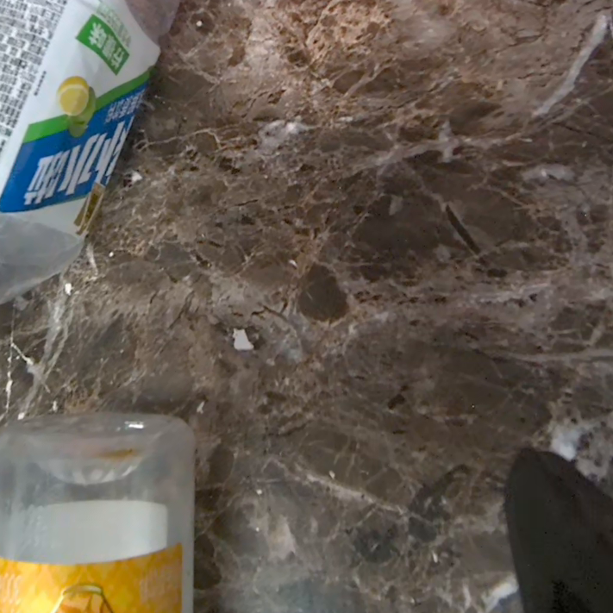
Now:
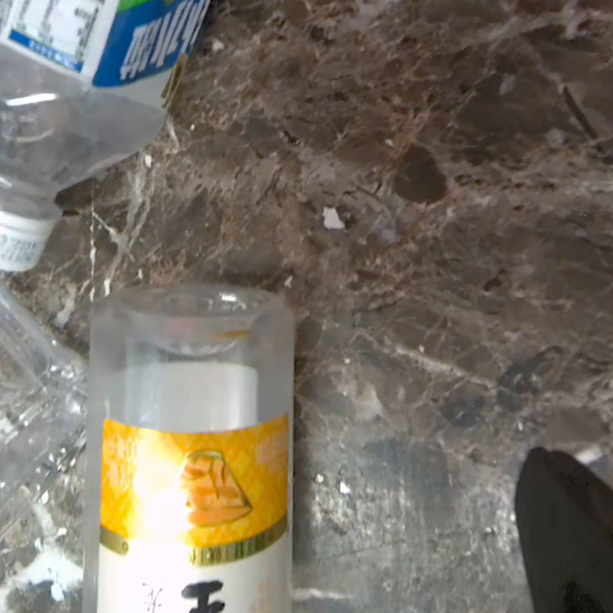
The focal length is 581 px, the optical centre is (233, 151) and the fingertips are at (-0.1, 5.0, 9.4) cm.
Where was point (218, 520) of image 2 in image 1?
out of view
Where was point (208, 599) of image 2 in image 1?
out of view
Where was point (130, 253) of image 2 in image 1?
[46, 383]
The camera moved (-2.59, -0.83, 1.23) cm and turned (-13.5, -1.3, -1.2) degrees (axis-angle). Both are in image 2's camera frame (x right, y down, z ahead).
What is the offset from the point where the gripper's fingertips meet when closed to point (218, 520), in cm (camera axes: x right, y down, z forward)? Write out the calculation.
In image 1: out of view, so can't triangulate
Estimated depth ≈ 14.0 cm
Right of the camera ≈ -0.4 cm
Down from the camera ≈ 8.3 cm
Offset = (right, down, depth) - fingertips = (-0.4, 8.3, 14.0) - (-0.1, 5.0, 9.4) = (-0.3, 3.3, 4.6) cm
Between the fingers? no
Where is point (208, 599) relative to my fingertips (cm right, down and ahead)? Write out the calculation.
In image 1: out of view, so can't triangulate
Estimated depth ≈ 13.8 cm
Right of the camera ≈ -0.6 cm
Down from the camera ≈ 10.0 cm
Offset = (right, down, depth) - fingertips = (-0.6, 10.0, 13.8) - (-0.1, 5.0, 9.4) = (-0.5, 5.0, 4.4) cm
Between the fingers? no
